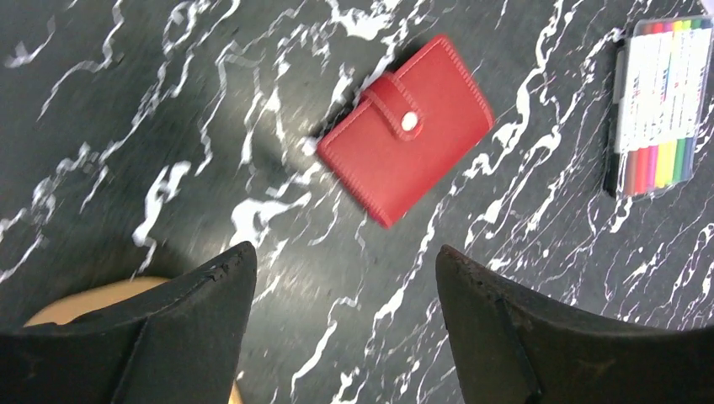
### Determine whether the red cover is narrower than 20 centimeters. Return a boolean.
true

### How far does the red cover lie from the point of view of this shot in cm?
22.1 centimeters

